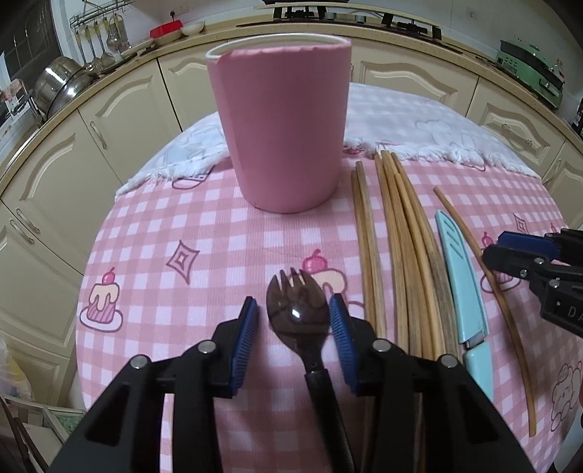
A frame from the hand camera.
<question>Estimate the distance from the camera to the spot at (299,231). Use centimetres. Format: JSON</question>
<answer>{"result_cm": 15.3}</answer>
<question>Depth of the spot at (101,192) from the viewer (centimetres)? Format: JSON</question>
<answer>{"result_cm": 70.6}</answer>
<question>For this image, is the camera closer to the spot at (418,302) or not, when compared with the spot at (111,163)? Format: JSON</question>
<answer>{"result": true}</answer>
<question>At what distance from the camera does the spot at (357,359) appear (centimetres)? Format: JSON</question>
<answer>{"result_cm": 7.1}</answer>
